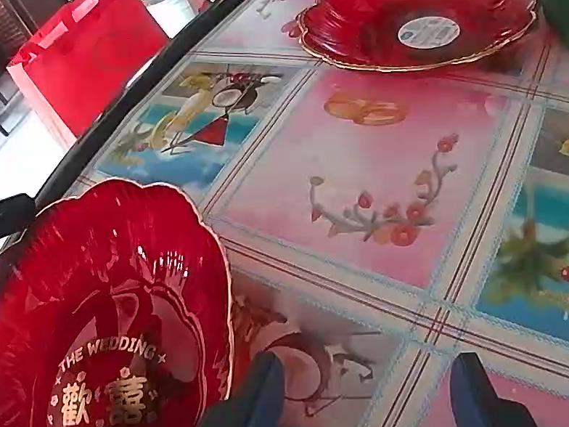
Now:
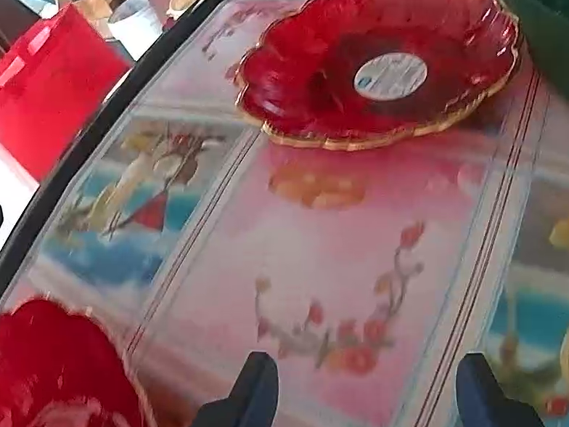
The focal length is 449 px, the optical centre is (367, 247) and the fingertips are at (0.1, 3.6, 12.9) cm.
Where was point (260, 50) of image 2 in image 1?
[317, 6]
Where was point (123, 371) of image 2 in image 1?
[196, 227]
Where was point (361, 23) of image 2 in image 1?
out of view
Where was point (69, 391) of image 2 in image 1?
[141, 251]
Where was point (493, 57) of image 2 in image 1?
[517, 14]
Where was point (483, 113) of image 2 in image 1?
[507, 60]
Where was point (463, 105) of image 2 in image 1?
[491, 47]
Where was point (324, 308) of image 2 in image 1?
[371, 196]
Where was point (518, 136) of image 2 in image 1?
[535, 77]
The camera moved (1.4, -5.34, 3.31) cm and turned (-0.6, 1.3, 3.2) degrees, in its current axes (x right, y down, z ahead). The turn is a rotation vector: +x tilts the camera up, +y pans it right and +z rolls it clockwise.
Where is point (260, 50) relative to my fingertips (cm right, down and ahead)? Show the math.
In image 1: (317, 6)
Lens distortion: too large to triangulate
Estimated depth ≈ 25.5 cm
Right of the camera ≈ -6.7 cm
Down from the camera ≈ -12.3 cm
Offset = (right, down, depth) - fingertips = (-6.7, -12.3, 25.5) - (0.1, 3.6, 12.9) = (-6.8, -15.9, 12.6) cm
If I closed now, would that point be between the fingertips? no
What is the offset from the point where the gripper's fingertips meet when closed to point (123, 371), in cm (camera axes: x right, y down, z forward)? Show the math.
In image 1: (196, 227)
Lens distortion: too large to triangulate
Estimated depth ≈ 14.6 cm
Right of the camera ≈ -9.2 cm
Down from the camera ≈ 4.6 cm
Offset = (right, down, depth) - fingertips = (-9.2, 4.6, 14.6) - (0.1, 3.6, 12.9) = (-9.3, 1.0, 1.7) cm
If I closed now, would that point be between the fingertips? no
